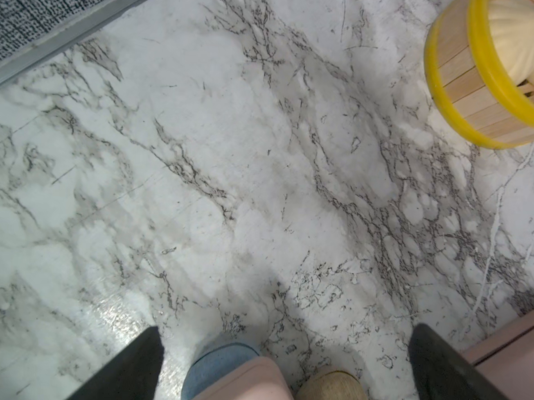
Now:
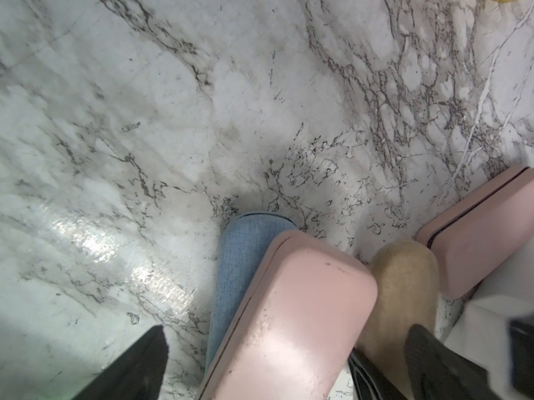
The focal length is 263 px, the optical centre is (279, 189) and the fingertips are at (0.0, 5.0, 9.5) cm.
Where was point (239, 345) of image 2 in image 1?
out of view
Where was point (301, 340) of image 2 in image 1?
out of view
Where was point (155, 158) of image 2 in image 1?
[182, 276]
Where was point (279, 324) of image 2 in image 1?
out of view
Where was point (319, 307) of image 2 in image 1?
out of view
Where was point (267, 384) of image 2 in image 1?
out of view
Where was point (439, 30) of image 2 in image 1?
[436, 174]
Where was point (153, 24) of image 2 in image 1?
[198, 178]
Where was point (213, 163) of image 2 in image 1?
[228, 283]
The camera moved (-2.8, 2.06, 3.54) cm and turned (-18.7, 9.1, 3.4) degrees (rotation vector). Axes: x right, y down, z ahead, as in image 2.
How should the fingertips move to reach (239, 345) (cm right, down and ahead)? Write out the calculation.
In image 1: out of view, so can't triangulate
Estimated depth ≈ 13.1 cm
Right of the camera ≈ -2.0 cm
Down from the camera ≈ 7.3 cm
From the fingertips = (right, down, depth) - fingertips = (-2.0, 7.3, 13.1) - (0.0, 5.0, 9.5) = (-2.0, 2.3, 3.6) cm
Between the fingers? no
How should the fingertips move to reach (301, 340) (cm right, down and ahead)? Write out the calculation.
In image 1: out of view, so can't triangulate
Estimated depth ≈ 13.9 cm
Right of the camera ≈ 1.2 cm
Down from the camera ≈ 7.4 cm
From the fingertips = (right, down, depth) - fingertips = (1.2, 7.4, 13.9) - (0.0, 5.0, 9.5) = (1.2, 2.4, 4.4) cm
Between the fingers? no
